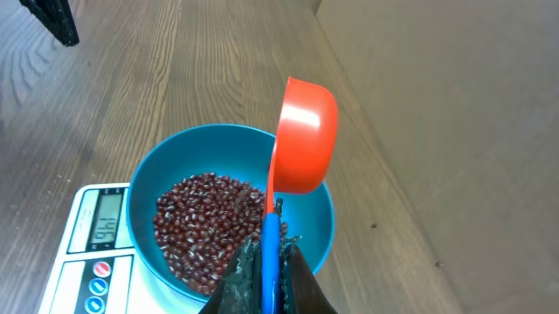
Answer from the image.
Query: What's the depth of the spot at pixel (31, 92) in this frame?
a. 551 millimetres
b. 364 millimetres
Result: b.
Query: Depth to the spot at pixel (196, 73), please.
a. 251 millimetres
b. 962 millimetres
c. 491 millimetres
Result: c.
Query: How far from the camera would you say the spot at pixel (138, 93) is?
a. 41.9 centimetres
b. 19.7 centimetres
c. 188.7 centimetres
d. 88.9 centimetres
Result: a.
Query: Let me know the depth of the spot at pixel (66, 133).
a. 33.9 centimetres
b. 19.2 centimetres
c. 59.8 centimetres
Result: a.
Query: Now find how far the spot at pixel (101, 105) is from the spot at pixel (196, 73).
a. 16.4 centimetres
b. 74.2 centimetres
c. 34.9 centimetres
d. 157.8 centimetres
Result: a.
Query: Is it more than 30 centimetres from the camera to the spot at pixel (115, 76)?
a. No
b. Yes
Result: b.
